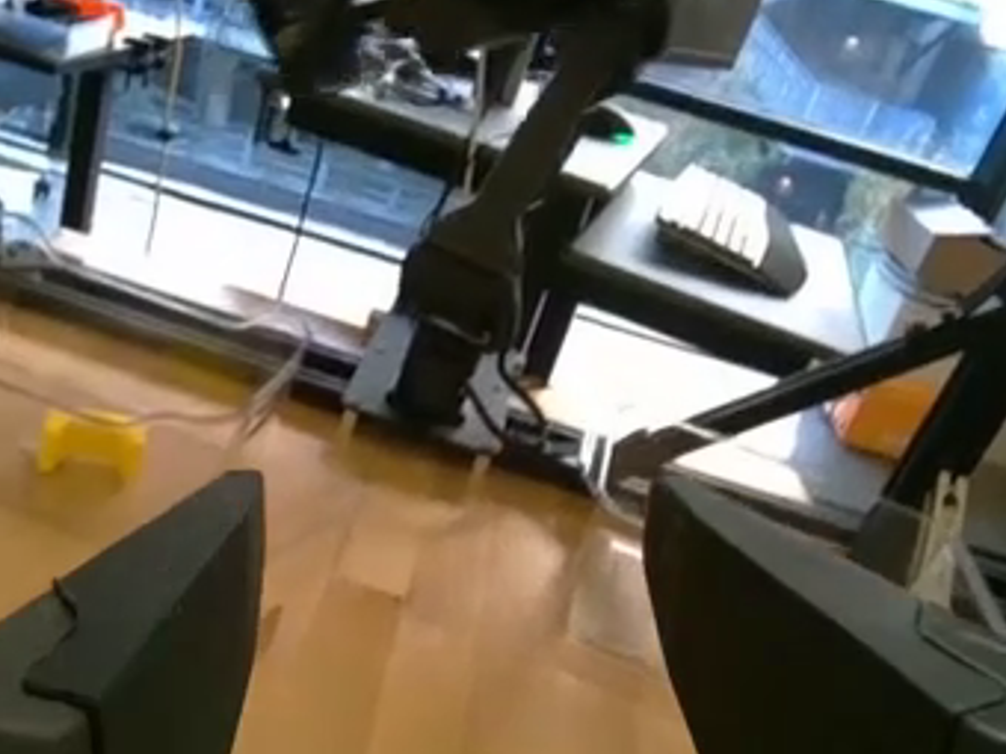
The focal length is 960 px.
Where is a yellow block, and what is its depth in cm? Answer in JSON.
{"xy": [102, 439], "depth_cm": 61.1}
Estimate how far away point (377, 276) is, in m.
3.328
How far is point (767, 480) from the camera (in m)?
0.803
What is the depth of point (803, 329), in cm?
108.0
